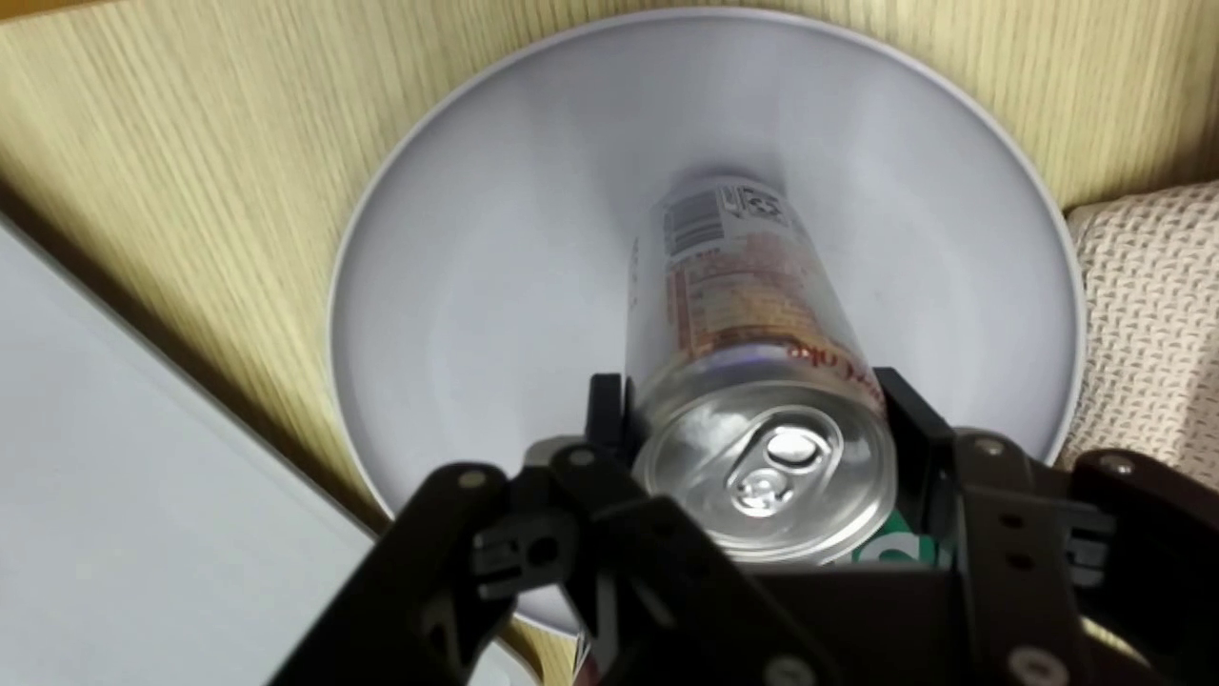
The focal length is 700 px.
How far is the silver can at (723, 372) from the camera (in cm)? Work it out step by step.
Real size ≈ 4.9 cm
Edge pixels: (627, 380), (865, 361)
Size in pixels = √((865 - 627)² + (380 - 361)²) = 239 px
Depth = focal length × real size / size in pixels = 700 × 4.9 / 239 = 14.4 cm
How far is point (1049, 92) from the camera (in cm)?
20.8
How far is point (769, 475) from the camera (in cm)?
13.9
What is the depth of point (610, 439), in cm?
13.4
